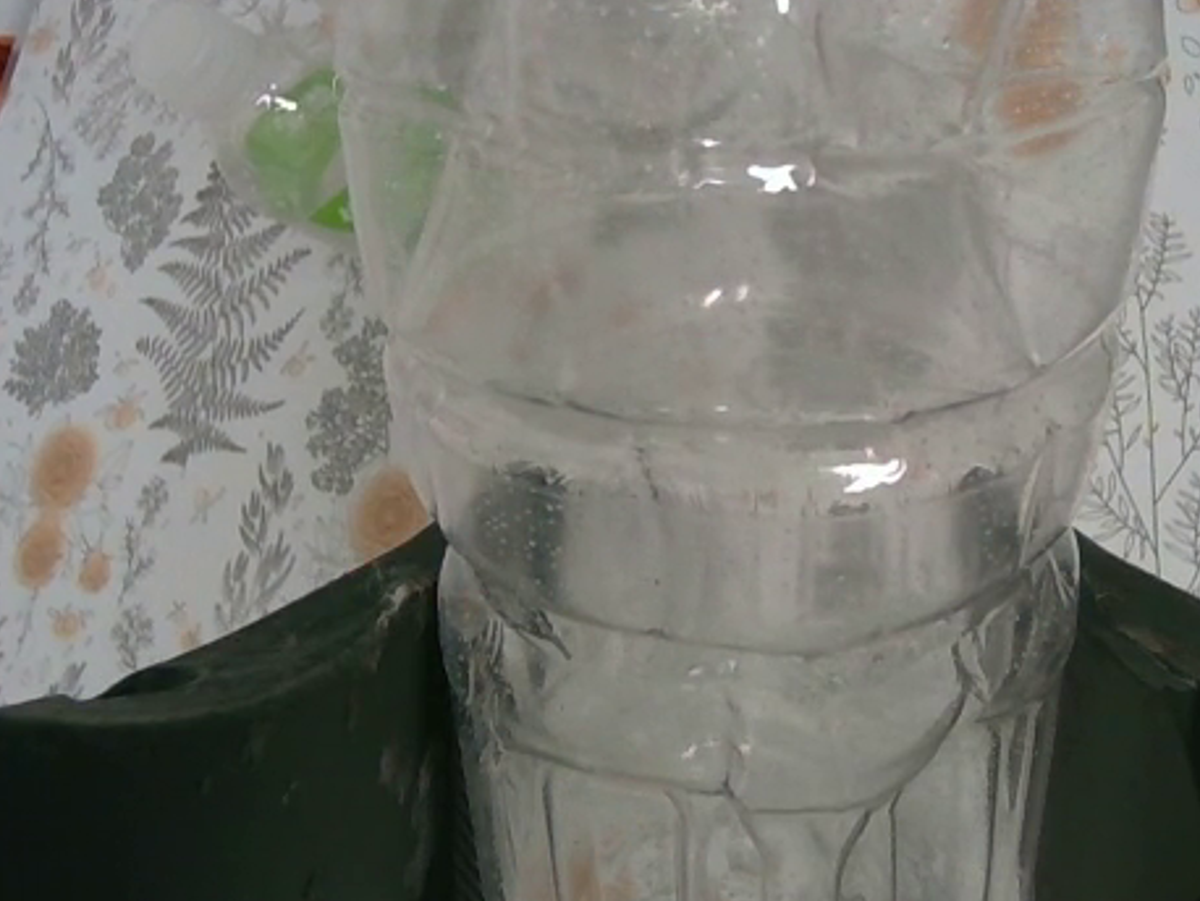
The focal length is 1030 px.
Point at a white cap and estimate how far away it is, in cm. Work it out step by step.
Position in the image: (195, 58)
Opposite edges: (177, 111), (228, 20)
Size in pixels = √((228 − 177)² + (111 − 20)²) = 104 px
True size ≈ 3.2 cm
Depth = focal length × true size ÷ size in pixels = 1030 × 3.2 ÷ 104 = 31.7 cm
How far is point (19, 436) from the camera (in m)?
0.509
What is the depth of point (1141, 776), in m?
0.078
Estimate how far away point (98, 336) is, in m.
0.509
